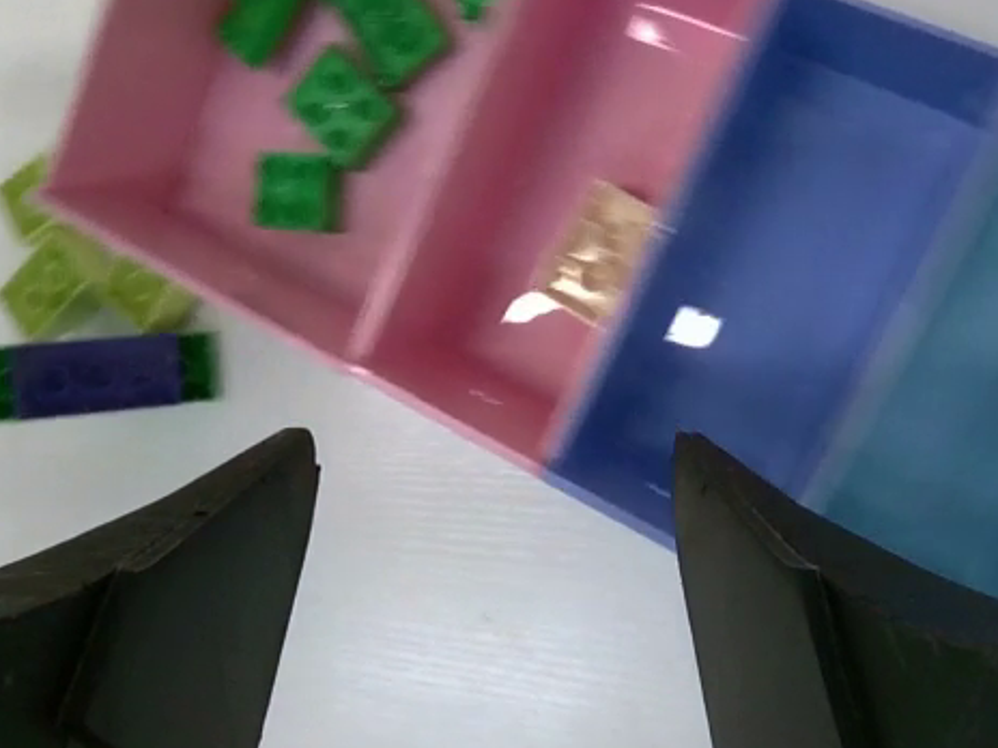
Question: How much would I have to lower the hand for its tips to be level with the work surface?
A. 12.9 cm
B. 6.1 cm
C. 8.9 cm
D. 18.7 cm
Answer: D

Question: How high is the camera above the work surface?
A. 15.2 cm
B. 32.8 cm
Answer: B

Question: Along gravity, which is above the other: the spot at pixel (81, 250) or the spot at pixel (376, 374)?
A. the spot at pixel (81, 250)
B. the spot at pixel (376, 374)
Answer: B

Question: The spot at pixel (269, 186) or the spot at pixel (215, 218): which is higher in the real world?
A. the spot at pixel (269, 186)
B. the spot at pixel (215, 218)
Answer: A

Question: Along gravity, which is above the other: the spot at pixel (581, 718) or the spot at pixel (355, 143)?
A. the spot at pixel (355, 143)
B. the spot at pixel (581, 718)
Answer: A

